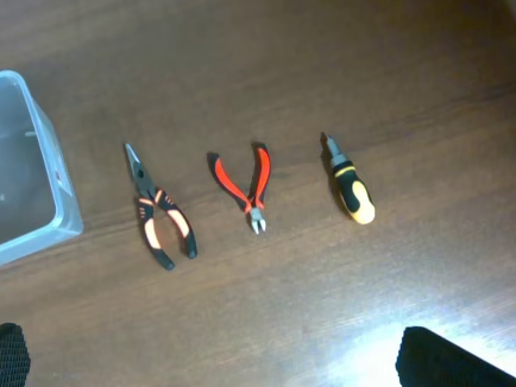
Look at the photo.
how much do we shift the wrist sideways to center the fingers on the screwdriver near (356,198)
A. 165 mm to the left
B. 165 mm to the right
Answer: B
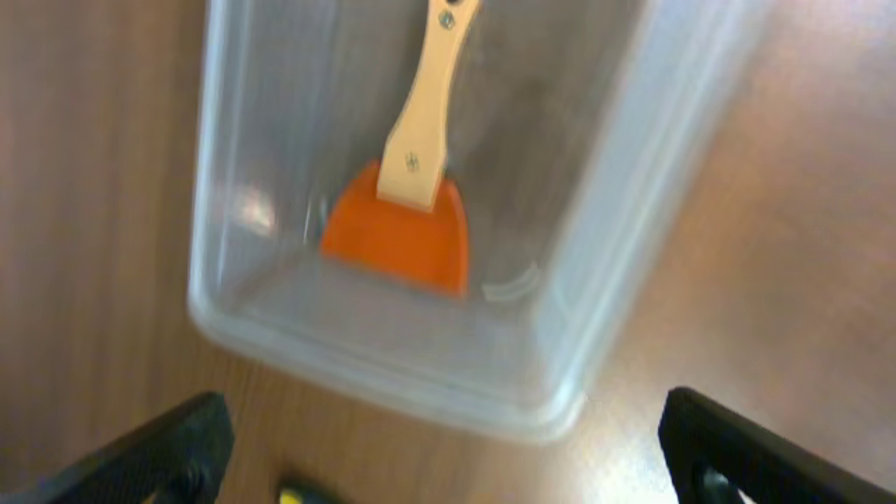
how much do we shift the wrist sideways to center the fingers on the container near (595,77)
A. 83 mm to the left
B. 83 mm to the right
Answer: B
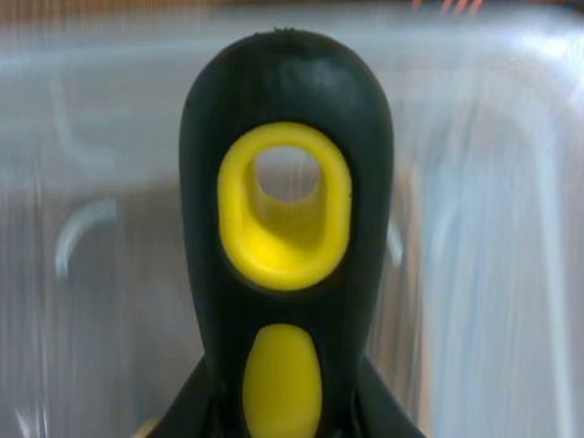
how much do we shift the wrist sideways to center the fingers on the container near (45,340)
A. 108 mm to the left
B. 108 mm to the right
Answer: A
